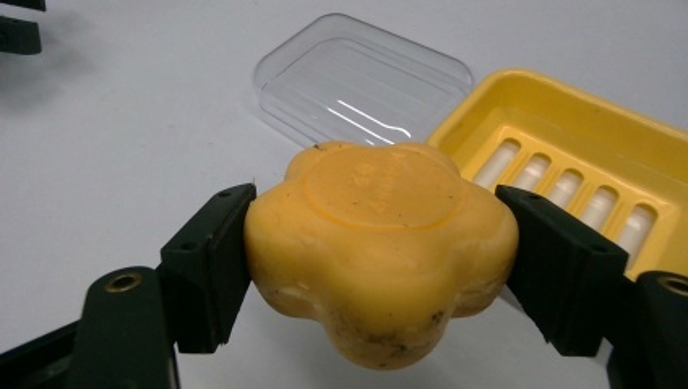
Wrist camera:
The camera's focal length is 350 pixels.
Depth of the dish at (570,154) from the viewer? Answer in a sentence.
The range from the camera to the dish at (570,154) is 18.9 cm.
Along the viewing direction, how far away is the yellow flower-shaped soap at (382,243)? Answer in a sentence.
From the lens, the yellow flower-shaped soap at (382,243) is about 6.7 cm away.
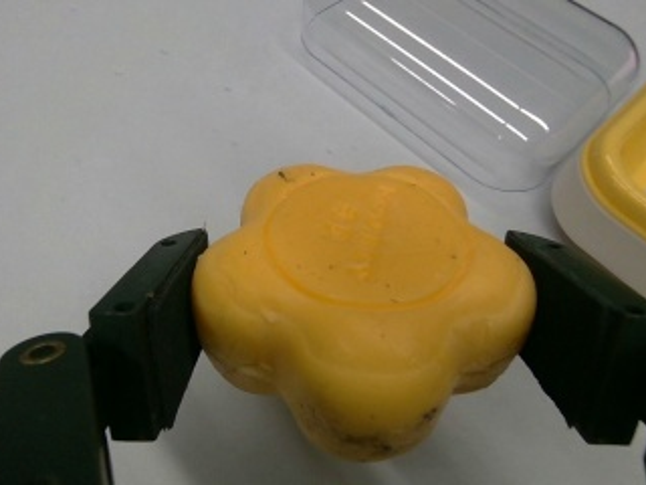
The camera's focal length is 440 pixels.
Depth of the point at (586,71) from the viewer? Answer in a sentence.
The range from the camera to the point at (586,71) is 20.6 cm.
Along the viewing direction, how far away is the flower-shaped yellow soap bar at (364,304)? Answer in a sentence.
From the lens, the flower-shaped yellow soap bar at (364,304) is about 6.8 cm away.
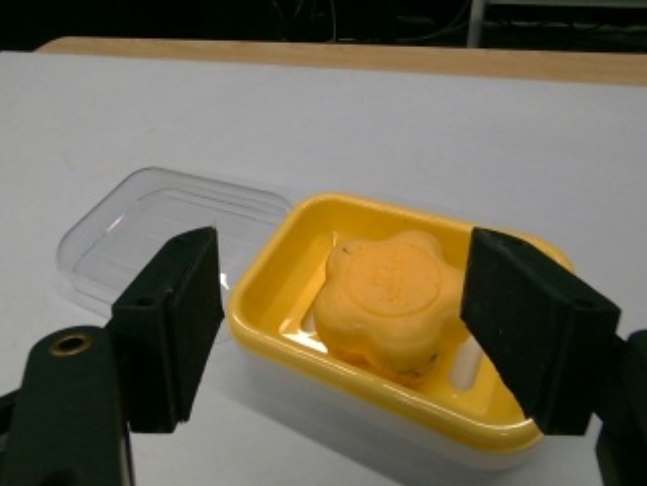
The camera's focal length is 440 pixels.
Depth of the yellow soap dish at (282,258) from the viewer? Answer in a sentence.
The range from the camera to the yellow soap dish at (282,258) is 21.1 cm.
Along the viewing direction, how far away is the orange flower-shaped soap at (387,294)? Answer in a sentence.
From the lens, the orange flower-shaped soap at (387,294) is about 16.7 cm away.
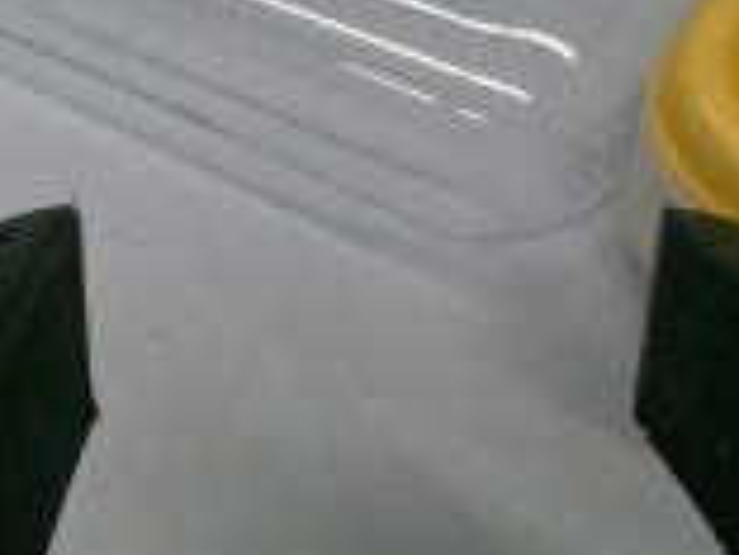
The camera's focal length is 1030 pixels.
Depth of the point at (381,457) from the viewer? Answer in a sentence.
The range from the camera to the point at (381,457) is 13.5 cm.
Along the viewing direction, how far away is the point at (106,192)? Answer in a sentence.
From the lens, the point at (106,192) is about 16.2 cm away.
